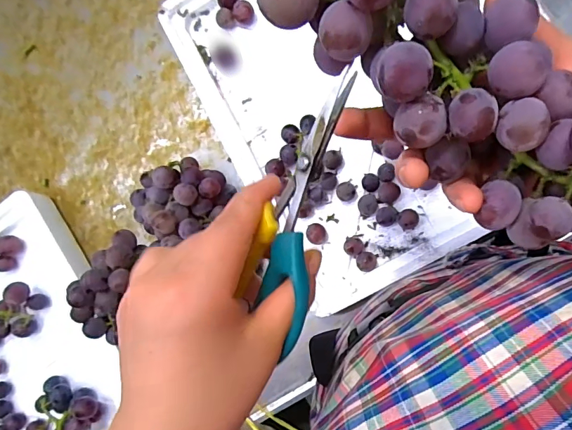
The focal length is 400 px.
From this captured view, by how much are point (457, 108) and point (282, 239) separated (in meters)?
0.100

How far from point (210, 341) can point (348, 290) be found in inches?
11.89

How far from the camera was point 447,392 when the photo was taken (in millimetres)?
192

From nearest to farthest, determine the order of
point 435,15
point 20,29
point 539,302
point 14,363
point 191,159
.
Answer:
point 435,15 → point 539,302 → point 191,159 → point 14,363 → point 20,29

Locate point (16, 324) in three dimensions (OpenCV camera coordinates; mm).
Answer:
(-354, 151, 576)

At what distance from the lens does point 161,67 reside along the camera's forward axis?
59.5 centimetres

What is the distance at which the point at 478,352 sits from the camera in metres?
0.193

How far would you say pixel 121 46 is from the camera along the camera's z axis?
61.9 centimetres

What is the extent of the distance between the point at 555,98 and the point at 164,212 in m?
0.389

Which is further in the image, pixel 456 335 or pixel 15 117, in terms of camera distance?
pixel 15 117

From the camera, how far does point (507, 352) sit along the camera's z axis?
0.184 meters

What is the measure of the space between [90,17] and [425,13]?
60.1 cm

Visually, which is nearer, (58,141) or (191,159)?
(191,159)

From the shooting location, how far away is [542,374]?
16.7 cm

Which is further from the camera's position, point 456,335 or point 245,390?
point 456,335

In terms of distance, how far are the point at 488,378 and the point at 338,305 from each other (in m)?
0.269

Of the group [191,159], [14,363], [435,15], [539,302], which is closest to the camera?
[435,15]

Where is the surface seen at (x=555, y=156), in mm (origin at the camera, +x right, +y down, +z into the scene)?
(121, -26, 168)

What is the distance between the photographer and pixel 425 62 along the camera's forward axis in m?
0.169

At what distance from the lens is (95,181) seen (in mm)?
604

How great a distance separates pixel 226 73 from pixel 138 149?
0.163 meters

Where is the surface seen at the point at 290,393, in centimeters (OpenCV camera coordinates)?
(0.8, 23.3, 50.1)

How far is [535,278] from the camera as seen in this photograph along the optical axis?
216 millimetres
